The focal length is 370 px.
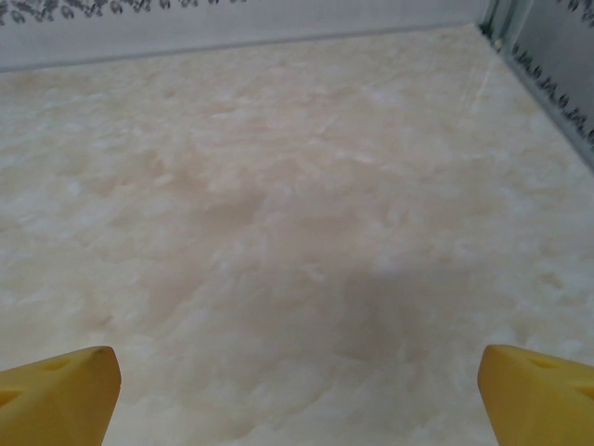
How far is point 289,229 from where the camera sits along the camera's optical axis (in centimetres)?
28.0

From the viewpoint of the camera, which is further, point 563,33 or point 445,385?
point 563,33

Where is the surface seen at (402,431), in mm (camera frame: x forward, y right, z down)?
(195, 57, 110)

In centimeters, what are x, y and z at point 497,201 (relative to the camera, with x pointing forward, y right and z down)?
(28.4, 15.7, -2.0)

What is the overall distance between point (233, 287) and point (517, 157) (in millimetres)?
261

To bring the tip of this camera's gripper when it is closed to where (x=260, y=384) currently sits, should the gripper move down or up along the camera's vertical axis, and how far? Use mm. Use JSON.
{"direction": "down", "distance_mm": 57}

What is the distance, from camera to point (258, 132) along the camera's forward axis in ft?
1.148

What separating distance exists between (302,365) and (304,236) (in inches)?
3.72

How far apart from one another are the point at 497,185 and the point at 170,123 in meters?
0.308

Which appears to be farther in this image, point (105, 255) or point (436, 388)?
point (105, 255)

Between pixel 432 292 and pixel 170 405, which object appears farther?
pixel 432 292

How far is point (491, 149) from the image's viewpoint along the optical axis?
319 millimetres

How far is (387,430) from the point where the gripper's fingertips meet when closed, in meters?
0.135

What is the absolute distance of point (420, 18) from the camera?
48.0cm

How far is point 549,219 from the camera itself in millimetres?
271

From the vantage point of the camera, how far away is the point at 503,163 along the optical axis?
0.308m

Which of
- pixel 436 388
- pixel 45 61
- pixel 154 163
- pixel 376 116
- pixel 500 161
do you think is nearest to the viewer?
pixel 436 388

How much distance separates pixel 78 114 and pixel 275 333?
1.064 feet

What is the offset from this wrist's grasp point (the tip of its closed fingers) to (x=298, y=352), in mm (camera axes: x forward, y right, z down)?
(130, 0, 41)

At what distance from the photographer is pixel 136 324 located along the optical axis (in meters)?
0.240

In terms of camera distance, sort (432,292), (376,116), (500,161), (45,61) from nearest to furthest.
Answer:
(432,292), (500,161), (376,116), (45,61)

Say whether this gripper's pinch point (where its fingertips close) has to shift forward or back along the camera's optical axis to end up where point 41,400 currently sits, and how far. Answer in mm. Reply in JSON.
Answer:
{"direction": "back", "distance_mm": 26}

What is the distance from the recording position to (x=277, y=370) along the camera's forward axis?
0.218 meters

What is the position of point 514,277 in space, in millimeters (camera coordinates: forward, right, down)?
(245, 147, 34)

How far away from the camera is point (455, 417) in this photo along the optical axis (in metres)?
0.197

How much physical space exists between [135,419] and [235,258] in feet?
0.379

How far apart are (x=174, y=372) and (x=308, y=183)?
0.567ft
